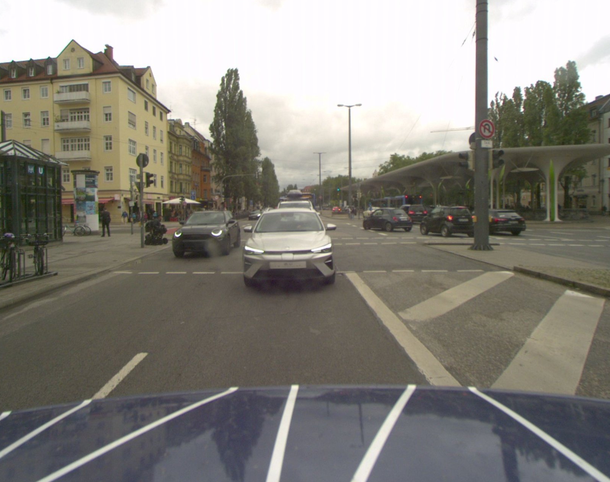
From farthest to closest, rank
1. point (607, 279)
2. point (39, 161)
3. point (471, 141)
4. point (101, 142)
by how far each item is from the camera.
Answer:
point (101, 142), point (39, 161), point (471, 141), point (607, 279)

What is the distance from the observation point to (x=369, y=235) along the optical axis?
19364mm

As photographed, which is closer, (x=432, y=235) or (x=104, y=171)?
(x=432, y=235)

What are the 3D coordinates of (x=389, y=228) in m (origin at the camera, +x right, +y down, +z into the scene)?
(5.09, -0.82, 21.23)

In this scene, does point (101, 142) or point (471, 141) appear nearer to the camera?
point (471, 141)

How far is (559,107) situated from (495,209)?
29.7m

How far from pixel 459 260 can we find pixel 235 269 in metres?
6.32

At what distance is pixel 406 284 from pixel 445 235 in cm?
1088

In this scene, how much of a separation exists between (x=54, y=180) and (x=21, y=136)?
126 feet

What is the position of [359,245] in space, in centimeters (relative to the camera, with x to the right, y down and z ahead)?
(216, 16, 1412)

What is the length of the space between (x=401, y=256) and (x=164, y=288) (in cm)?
699

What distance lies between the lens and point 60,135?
40.3 m

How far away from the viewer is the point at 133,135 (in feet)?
139

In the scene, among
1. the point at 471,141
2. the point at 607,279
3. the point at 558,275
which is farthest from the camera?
the point at 471,141

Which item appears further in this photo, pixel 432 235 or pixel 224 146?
pixel 224 146

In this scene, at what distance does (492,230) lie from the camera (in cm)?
1853

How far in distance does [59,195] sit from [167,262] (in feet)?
23.8

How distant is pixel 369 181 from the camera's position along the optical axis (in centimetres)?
6916

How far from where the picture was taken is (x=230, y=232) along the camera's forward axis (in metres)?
11.9

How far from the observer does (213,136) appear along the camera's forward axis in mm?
67323

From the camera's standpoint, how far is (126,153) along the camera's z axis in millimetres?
40628

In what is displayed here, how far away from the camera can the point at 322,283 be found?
6253 mm

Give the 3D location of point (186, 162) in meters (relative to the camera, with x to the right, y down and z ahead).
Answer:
(-21.31, -14.07, 60.20)
